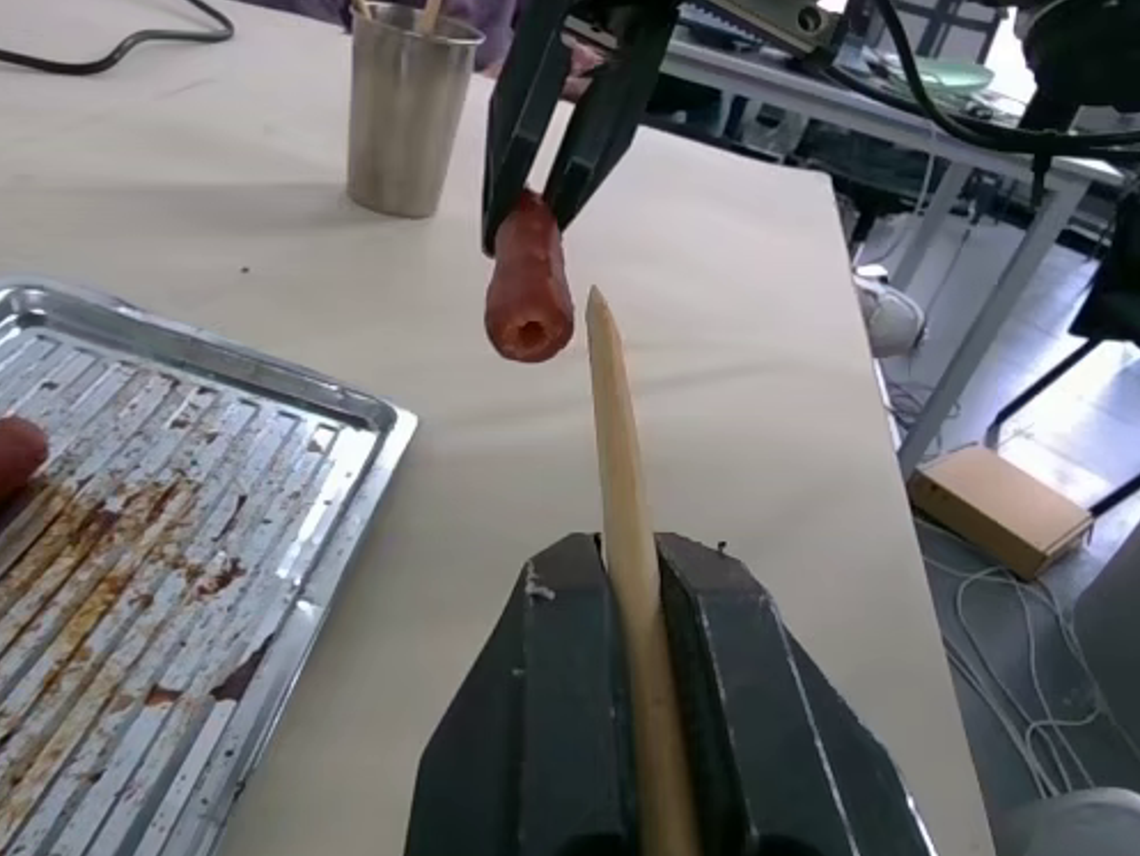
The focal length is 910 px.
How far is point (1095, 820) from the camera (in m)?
0.38
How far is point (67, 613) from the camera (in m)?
0.20
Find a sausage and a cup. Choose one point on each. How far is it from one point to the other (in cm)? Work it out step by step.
Sausage: pixel (528, 299), depth ≈ 18.0 cm
Cup: pixel (411, 79), depth ≈ 41.0 cm
Offset in the image plane ≈ 16.4 cm
Depth offset = 41.0 − 18.0 = 23.0 cm
Total distance = √(offset in the image plane² + depth offset²) = √(16.4² + 23.0²) = 28.2 cm
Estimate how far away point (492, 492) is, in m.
0.28
